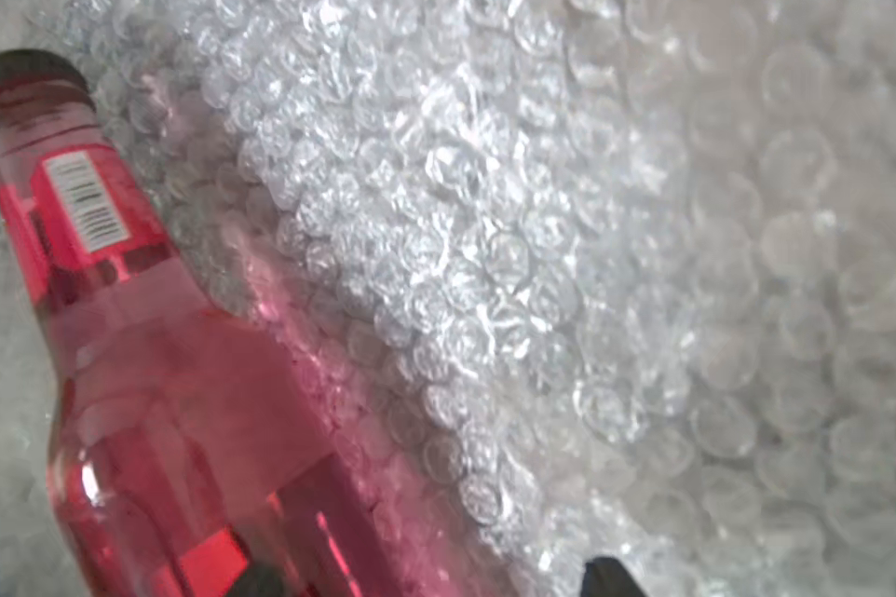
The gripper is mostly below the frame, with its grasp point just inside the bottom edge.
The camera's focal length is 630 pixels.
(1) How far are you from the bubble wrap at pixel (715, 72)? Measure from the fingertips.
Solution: 8.7 cm
